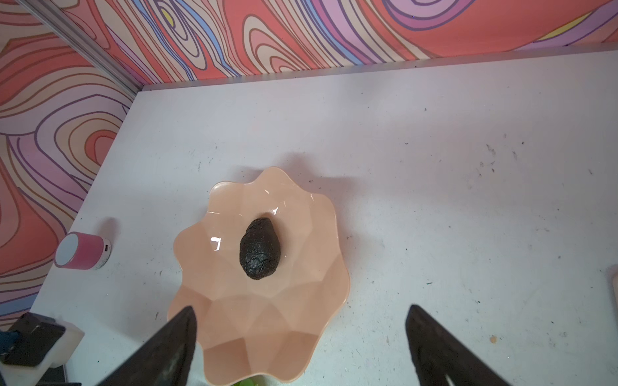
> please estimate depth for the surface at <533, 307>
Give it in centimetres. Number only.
25.9
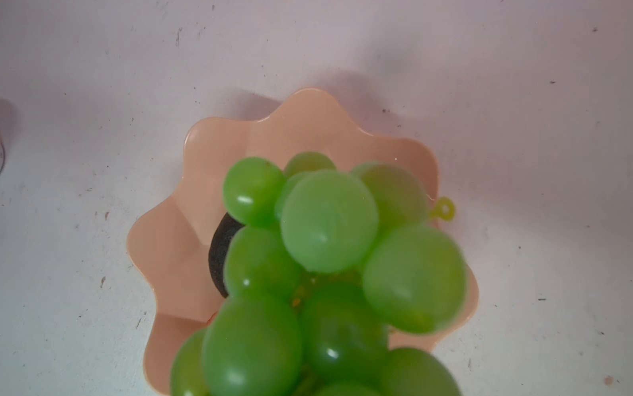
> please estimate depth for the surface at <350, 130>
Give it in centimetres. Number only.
23.0
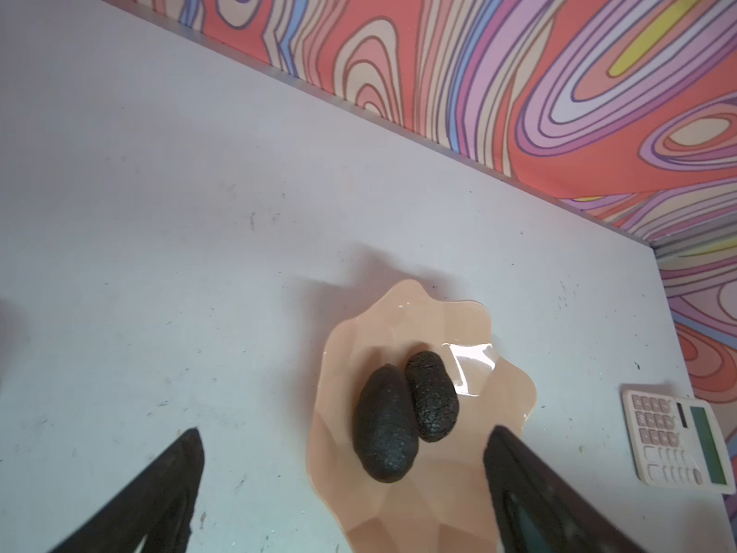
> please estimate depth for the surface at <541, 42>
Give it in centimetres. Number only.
40.9
